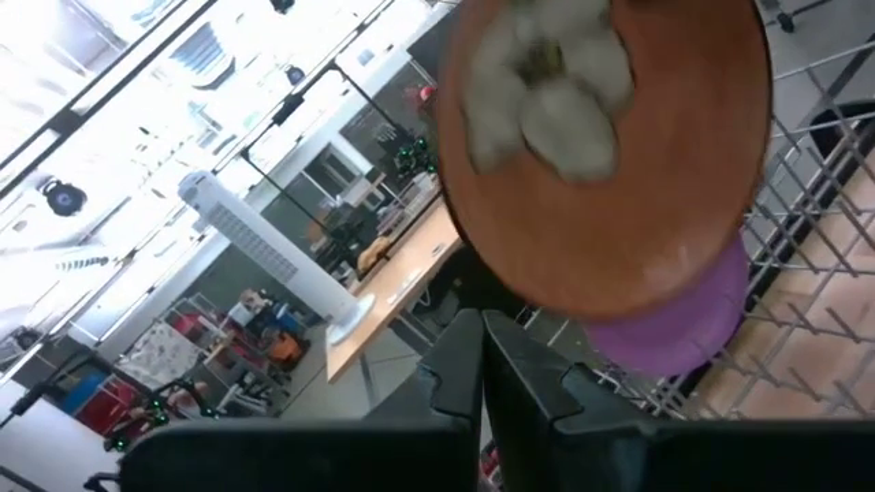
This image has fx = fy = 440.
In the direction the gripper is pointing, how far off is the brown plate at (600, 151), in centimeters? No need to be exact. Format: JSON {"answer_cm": 14}
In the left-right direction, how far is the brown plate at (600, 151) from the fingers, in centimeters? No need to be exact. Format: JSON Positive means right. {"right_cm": 7}
